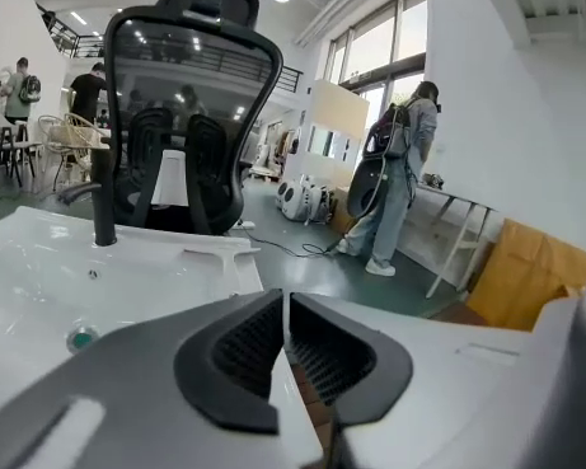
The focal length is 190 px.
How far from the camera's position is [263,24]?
11.661 ft

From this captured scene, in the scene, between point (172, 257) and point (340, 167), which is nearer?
point (172, 257)

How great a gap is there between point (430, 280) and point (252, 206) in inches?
82.82

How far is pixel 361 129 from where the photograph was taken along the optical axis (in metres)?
2.683

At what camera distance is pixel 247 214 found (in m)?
2.093

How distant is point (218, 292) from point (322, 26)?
6.446 metres

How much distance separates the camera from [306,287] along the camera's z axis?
3.839 ft

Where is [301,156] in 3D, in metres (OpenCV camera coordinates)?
(0.136, -1.113, 2.606)

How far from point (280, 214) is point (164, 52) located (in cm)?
212.2

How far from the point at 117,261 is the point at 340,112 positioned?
302.0 centimetres

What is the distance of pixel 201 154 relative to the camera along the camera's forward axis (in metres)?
0.527

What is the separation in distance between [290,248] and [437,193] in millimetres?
1502

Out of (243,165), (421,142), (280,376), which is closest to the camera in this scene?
(280,376)

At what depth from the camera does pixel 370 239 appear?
1.610 metres

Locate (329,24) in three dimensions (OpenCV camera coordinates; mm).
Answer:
(1096, -5507, 3254)

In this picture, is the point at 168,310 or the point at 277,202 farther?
the point at 277,202

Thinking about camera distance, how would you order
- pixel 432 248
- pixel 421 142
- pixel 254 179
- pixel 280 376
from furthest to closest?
pixel 254 179 → pixel 432 248 → pixel 421 142 → pixel 280 376

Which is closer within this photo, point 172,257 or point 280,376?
point 280,376

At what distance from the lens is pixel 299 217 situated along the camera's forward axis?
7.336ft

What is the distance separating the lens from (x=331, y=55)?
4000 millimetres

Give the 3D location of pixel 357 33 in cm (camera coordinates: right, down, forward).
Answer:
(171.4, -484.2, 305.6)

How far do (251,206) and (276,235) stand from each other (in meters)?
0.824

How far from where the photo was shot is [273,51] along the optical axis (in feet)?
1.308
